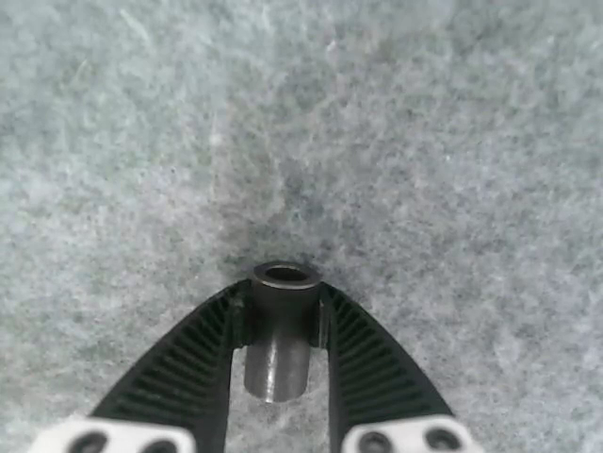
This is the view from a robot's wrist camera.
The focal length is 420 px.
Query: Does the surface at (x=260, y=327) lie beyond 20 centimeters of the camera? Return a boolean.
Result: False
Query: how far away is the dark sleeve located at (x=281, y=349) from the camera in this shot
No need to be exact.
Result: 11 centimeters.
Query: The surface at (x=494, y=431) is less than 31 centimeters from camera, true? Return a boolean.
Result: True
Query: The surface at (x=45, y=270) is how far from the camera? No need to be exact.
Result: 12 centimeters.
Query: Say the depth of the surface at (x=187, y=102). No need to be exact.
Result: 11 centimeters.
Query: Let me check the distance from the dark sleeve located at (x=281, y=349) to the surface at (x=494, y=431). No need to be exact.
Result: 8 centimeters.
